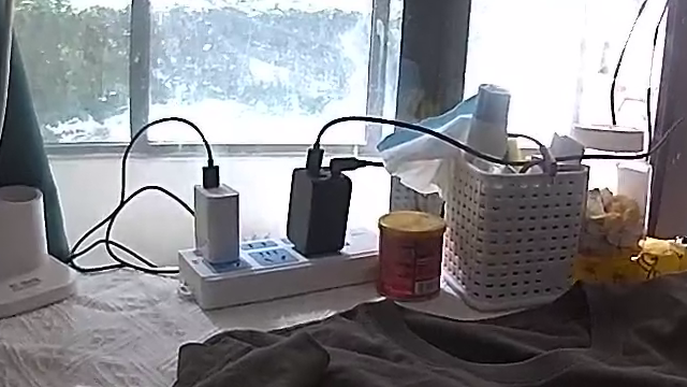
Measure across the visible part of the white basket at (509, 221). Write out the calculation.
Physical span ≈ 11.1 cm
Edge pixels: (446, 234), (577, 240)
Apparent span = √((577 − 446)² + (240 − 234)²) = 131 px
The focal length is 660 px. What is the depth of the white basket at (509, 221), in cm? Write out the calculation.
Depth = focal length × physical span ÷ apparent span = 660 × 11.1 ÷ 131 = 55.9 cm
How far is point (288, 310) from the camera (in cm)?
50.9
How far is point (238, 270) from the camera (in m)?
0.508
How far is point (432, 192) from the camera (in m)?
0.572
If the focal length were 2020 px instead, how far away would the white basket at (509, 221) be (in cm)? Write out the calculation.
Depth = focal length × physical span ÷ apparent span = 2020 × 11.1 ÷ 131 = 171.2 cm
